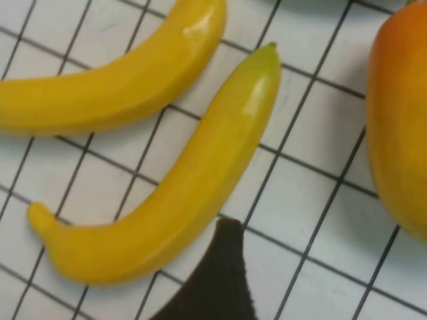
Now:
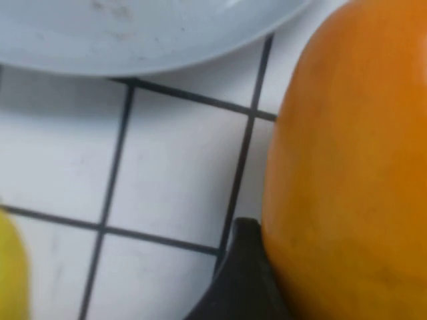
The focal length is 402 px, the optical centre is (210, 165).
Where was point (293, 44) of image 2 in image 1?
out of view
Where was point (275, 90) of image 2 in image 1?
out of view
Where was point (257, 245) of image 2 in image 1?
on the gripper
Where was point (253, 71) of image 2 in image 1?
out of view
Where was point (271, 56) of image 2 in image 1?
out of view
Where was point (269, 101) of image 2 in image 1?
out of view
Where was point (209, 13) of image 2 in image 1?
out of view
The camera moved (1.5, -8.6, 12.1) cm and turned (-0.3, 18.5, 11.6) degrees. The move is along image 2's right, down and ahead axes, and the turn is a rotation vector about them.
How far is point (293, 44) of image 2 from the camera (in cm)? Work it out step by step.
In image 1: out of view, so can't triangulate
Estimated depth ≈ 17.9 cm
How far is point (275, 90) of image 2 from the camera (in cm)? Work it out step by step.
In image 1: out of view, so can't triangulate
Estimated depth ≈ 17.9 cm
